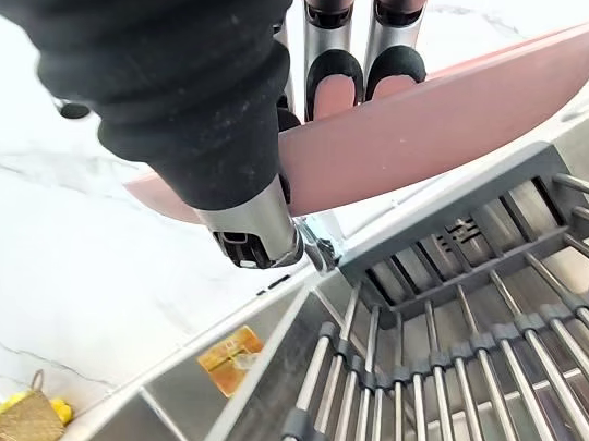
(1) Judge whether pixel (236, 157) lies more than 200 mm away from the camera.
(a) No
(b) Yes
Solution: a
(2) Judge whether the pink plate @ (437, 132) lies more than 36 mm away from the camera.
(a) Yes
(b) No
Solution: a
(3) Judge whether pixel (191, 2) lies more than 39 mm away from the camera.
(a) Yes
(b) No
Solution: a
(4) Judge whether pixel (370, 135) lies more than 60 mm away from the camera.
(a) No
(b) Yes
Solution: b
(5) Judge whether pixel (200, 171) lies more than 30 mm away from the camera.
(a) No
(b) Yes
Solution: b
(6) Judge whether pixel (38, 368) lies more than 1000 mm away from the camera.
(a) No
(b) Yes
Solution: a
